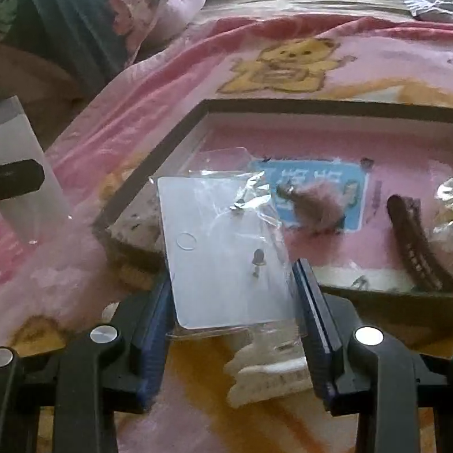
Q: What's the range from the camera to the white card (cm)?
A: It's 11.5 cm away.
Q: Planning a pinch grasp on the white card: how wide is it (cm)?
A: It measures about 3.9 cm.
